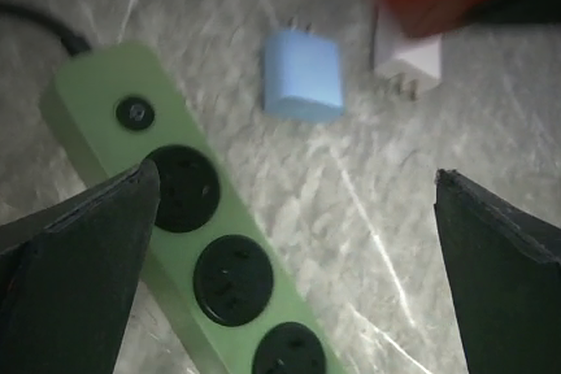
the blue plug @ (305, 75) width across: 4.5 cm.
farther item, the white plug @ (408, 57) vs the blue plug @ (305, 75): The white plug.
